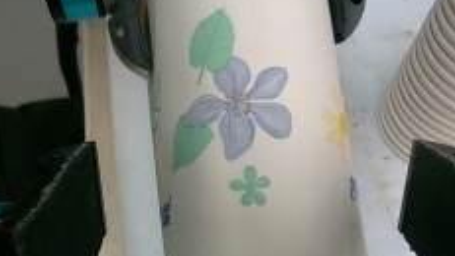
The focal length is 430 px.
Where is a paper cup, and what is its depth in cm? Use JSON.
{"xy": [257, 186], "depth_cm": 9.7}
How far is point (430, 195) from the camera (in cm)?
8.3
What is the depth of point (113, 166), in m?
0.235
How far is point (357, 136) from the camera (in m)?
0.253
